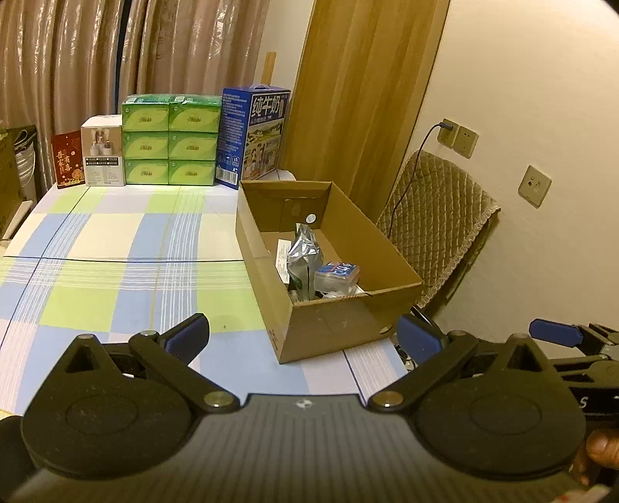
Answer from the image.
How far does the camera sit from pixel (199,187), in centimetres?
76.7 centimetres.
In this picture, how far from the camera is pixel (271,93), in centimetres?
72.0 centimetres.
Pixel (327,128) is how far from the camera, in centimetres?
92.0 centimetres.
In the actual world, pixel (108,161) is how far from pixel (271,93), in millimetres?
492 millimetres.
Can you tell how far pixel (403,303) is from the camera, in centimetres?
41.5 centimetres.
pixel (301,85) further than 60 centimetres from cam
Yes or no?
Yes.
